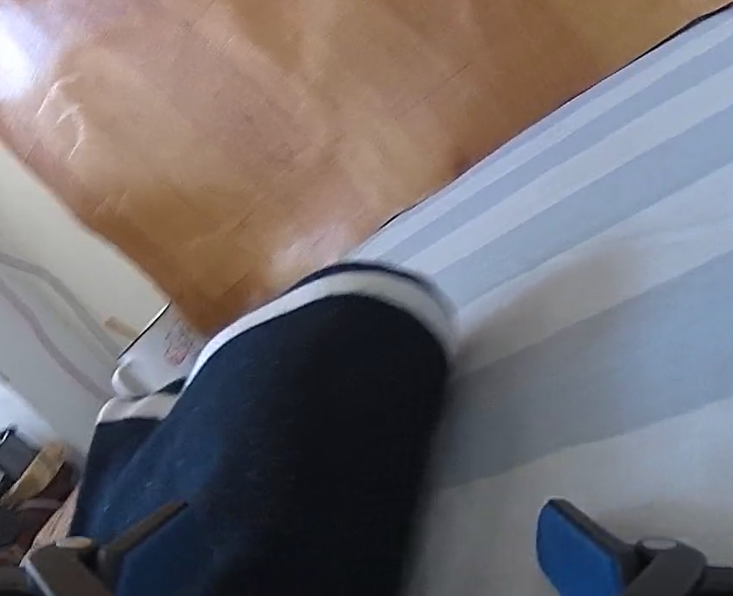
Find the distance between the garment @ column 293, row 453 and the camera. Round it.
19 cm
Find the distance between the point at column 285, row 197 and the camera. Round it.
68 cm
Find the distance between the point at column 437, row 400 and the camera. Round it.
24 cm
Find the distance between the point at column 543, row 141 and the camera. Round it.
47 cm
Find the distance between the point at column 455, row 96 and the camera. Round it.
56 cm
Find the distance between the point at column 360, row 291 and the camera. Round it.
24 cm
